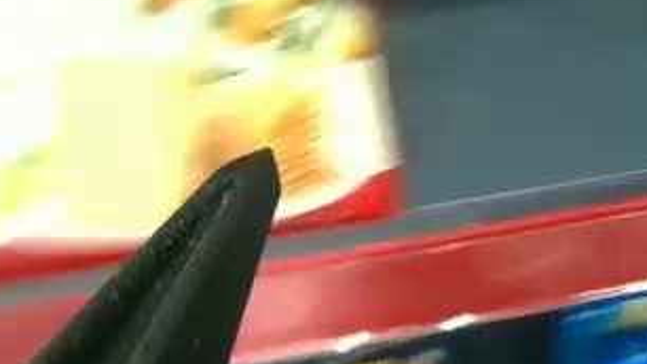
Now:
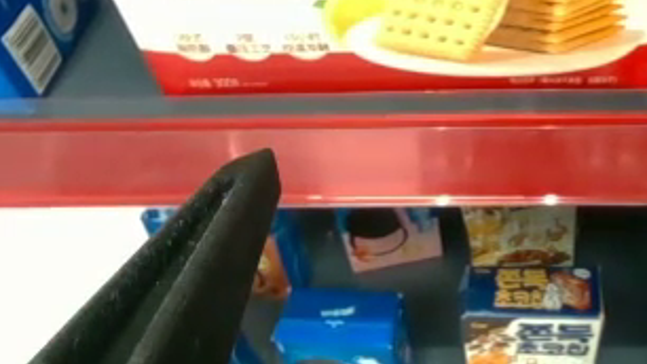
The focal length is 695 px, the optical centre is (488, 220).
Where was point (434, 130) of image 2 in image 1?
hidden
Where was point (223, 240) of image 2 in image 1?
on the gripper
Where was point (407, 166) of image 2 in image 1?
hidden
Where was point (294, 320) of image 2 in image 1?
out of view
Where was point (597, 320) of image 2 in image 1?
out of view
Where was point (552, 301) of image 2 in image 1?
out of view
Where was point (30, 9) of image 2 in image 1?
out of view
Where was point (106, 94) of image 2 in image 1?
out of view
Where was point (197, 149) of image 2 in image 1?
out of view
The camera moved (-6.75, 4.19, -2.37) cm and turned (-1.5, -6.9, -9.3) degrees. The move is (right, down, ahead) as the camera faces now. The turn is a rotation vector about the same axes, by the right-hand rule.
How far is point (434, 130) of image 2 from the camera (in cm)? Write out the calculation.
In image 1: hidden, so can't triangulate
Depth by eye ~ 28.5 cm
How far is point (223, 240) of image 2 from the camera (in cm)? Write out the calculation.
In image 1: it moves with the camera, so can't triangulate
Depth by eye ~ 10.5 cm
